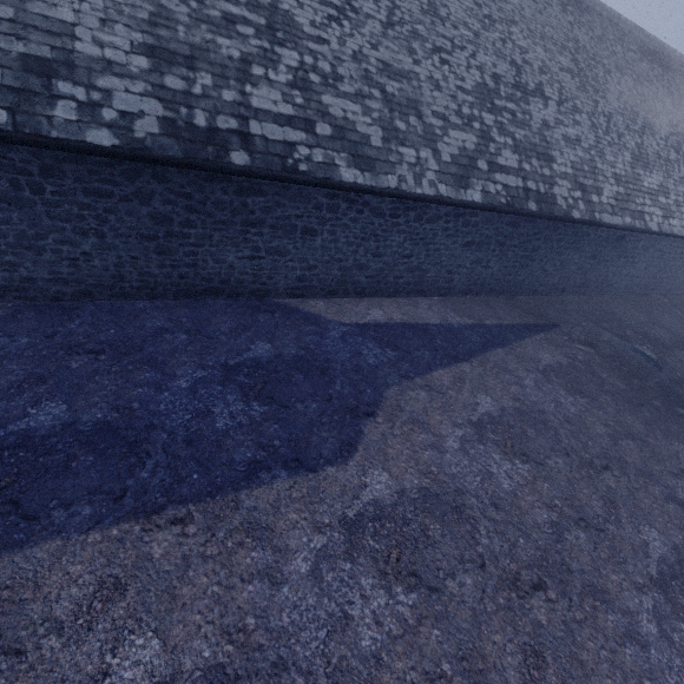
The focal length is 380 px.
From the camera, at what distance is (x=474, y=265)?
10.9 m

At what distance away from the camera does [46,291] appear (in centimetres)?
682

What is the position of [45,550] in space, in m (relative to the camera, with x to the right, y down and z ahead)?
(-3.09, 2.17, 4.12)

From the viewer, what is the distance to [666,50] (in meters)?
16.2

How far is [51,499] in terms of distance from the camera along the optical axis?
14.7 ft

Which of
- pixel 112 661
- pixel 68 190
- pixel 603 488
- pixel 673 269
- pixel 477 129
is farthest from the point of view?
pixel 673 269

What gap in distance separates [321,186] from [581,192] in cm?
901

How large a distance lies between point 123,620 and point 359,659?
2.38 m

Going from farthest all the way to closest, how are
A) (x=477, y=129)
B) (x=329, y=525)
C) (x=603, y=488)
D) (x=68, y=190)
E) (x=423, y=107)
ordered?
1. (x=477, y=129)
2. (x=423, y=107)
3. (x=603, y=488)
4. (x=68, y=190)
5. (x=329, y=525)

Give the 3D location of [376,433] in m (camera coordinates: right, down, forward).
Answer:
(0.60, 1.54, 6.45)

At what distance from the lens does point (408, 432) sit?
21.8 feet

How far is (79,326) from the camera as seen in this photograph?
668cm

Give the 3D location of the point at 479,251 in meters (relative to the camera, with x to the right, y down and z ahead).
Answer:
(3.93, -2.58, 10.56)

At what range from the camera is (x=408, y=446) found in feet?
21.0

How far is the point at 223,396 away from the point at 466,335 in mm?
6349

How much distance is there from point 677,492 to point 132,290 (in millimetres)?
11174

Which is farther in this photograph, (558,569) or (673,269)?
(673,269)

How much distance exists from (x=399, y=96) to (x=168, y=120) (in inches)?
207

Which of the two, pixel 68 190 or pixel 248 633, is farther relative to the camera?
pixel 68 190

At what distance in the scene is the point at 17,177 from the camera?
561 centimetres

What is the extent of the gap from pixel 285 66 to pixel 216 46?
1300 mm

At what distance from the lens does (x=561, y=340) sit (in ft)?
35.9

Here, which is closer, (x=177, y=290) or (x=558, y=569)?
(x=558, y=569)
